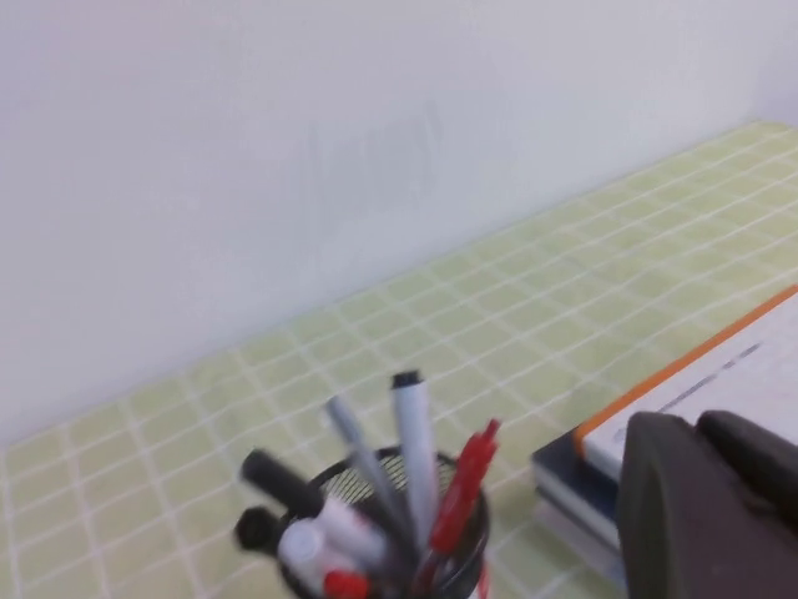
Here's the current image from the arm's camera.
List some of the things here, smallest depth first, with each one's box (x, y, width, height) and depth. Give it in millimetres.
- white marker: [277, 519, 83, 78]; 260 mm
- black mesh pen holder: [279, 446, 211, 153]; 294 mm
- red marker: [415, 419, 85, 171]; 310 mm
- white marker: [241, 449, 157, 124]; 322 mm
- white marker: [392, 371, 48, 183]; 332 mm
- gray pen: [325, 396, 88, 149]; 341 mm
- black book: [531, 432, 89, 120]; 390 mm
- white book: [575, 286, 223, 194]; 407 mm

